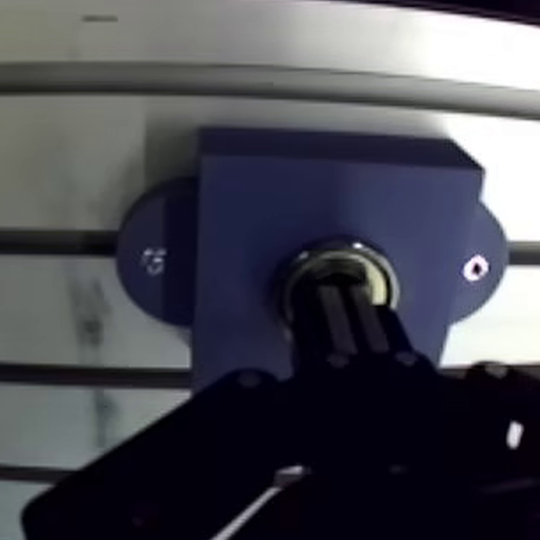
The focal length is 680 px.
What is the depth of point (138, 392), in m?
0.226
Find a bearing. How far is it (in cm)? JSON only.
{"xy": [376, 269], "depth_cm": 17.5}
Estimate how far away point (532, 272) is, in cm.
21.2
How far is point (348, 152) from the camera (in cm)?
17.2
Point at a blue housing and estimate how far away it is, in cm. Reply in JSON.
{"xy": [253, 202], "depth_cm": 16.9}
